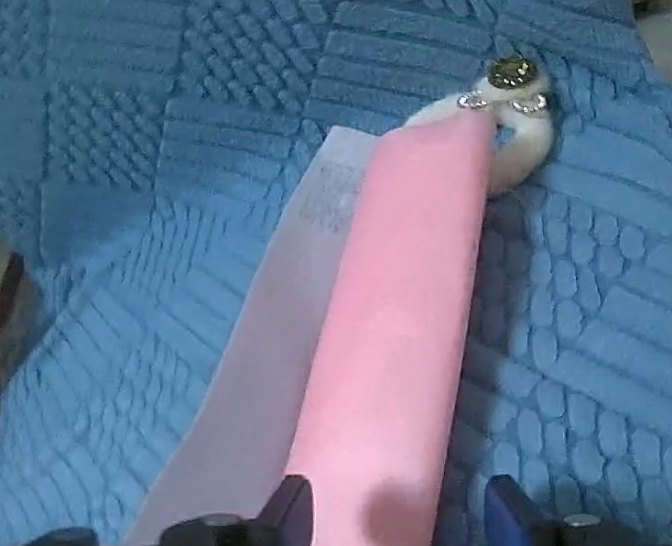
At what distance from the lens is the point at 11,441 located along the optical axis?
312 mm

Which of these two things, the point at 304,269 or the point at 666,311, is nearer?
the point at 666,311

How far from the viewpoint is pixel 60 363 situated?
1.062 feet

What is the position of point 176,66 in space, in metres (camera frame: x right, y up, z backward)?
(-0.069, 0.089, -0.281)

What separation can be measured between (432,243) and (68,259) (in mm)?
248

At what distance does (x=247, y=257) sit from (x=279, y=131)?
0.058 metres

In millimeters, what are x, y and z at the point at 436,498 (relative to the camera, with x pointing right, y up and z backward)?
(26, -59, -171)

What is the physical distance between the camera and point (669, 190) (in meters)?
0.198

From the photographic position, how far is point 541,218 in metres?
0.218

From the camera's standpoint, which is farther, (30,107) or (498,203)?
(30,107)

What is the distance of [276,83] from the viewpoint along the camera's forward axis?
0.922 feet

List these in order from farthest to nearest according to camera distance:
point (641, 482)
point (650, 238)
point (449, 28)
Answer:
point (449, 28) → point (650, 238) → point (641, 482)

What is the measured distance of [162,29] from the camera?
266 mm

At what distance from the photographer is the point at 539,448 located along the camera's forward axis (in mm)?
173

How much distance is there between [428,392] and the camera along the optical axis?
0.591 ft

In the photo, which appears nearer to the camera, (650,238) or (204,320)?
(650,238)

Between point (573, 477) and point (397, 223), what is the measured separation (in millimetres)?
90

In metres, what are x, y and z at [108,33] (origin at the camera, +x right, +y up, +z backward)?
(-0.098, 0.103, -0.270)

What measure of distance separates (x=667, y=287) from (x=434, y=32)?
134 millimetres

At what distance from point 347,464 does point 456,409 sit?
3.8 cm

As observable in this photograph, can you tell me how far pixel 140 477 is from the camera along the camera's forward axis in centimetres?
24.8

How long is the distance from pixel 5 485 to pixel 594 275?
277 mm

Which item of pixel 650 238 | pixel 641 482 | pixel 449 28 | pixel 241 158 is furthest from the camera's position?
pixel 241 158
